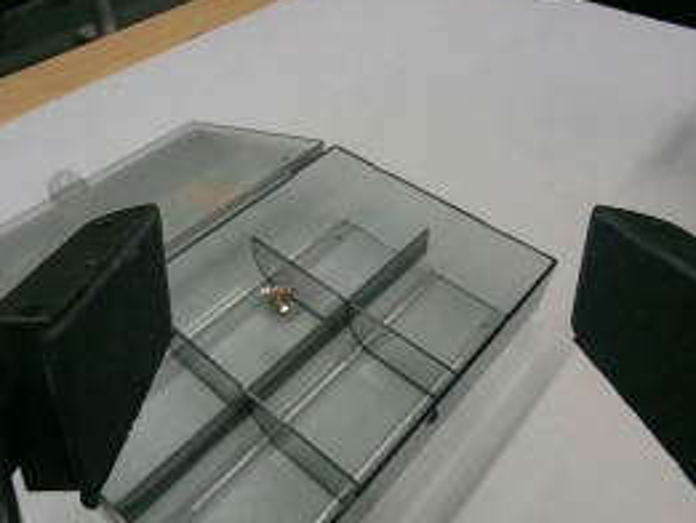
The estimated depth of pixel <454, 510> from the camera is 214 millimeters.
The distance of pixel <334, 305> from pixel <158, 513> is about 107 millimeters.
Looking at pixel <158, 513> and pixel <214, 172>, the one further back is pixel <214, 172>.
